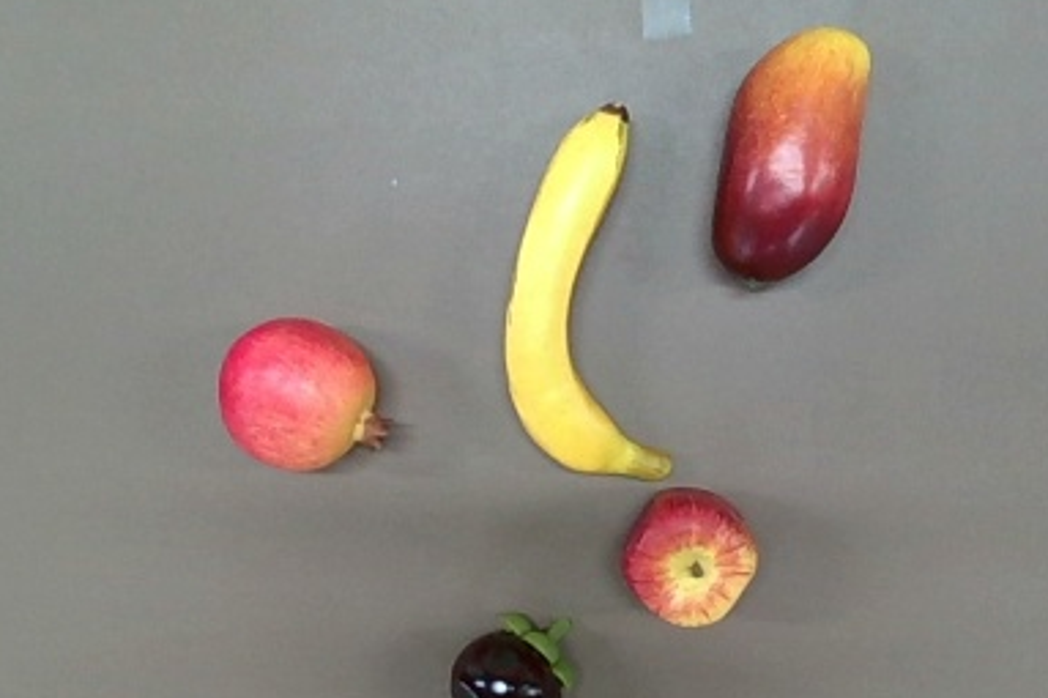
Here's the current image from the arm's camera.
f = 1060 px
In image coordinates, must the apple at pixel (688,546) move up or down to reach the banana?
Up.
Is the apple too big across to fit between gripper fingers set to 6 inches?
No.
